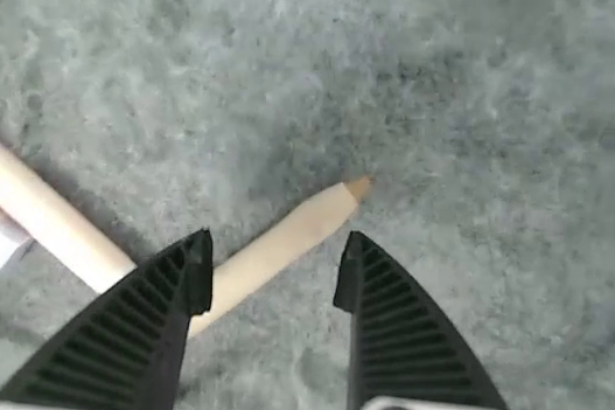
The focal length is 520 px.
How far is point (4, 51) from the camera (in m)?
0.146
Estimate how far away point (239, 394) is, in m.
0.157
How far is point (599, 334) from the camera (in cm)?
14.6
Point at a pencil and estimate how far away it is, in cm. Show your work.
Pixel: (323, 213)
Edges: (262, 234), (286, 266)
Span in pixels = √((286 - 262)² + (266 - 234)²) = 40 px
Actual span ≈ 1.1 cm
Depth = focal length · actual span / span in pixels = 520 · 1.1 / 40 = 14.3 cm
